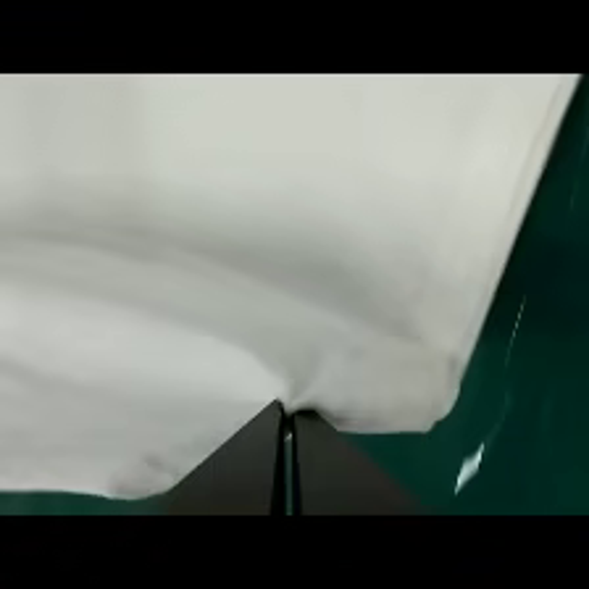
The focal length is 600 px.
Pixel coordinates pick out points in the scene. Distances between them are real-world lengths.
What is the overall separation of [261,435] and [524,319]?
15.4cm

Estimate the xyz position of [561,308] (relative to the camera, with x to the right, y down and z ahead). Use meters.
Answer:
(0.122, -0.007, 0.242)

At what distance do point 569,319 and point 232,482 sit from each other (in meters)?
0.185

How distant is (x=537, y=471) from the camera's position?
27.1cm

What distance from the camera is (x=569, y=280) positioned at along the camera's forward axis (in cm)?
23.7

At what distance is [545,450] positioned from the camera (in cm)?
26.6

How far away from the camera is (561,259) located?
0.771 feet

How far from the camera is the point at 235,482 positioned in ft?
0.381

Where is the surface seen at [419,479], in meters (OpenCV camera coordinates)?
(0.077, 0.072, 0.285)

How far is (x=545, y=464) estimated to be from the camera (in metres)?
0.268

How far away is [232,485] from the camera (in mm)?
115

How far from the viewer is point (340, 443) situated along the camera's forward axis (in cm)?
14.0

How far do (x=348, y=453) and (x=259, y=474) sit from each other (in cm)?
2.2

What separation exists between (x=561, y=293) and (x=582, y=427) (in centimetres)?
6.2

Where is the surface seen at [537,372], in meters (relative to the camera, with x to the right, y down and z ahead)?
(0.119, 0.019, 0.254)

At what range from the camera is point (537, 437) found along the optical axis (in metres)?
0.265

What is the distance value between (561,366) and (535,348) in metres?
0.013
